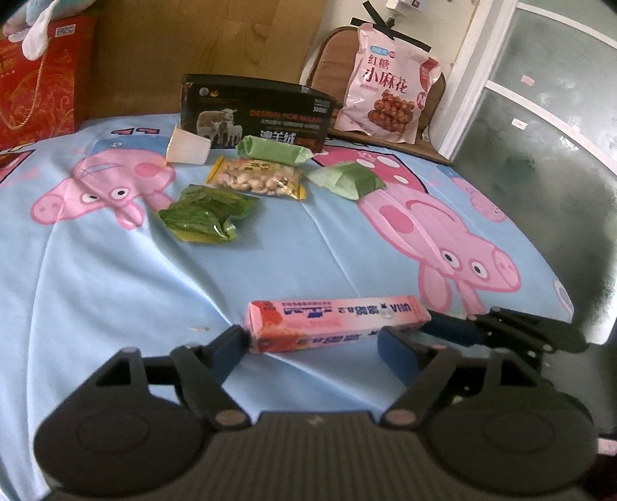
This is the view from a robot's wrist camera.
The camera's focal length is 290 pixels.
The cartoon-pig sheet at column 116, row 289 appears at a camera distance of 14.8 centimetres.
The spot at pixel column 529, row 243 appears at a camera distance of 42.3 centimetres.
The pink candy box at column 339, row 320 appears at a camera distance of 16.2 centimetres.
